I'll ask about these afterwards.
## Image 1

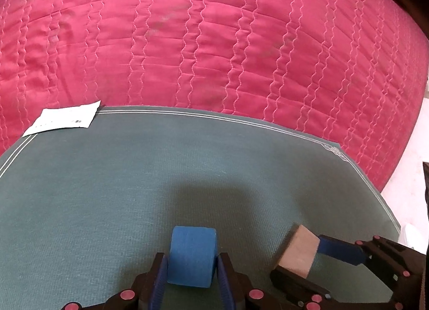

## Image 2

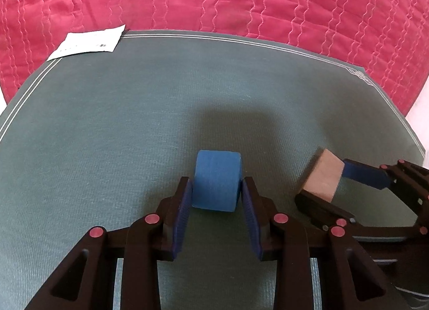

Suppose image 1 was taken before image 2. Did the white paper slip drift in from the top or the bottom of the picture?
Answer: The bottom.
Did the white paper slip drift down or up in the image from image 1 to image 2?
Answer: Up.
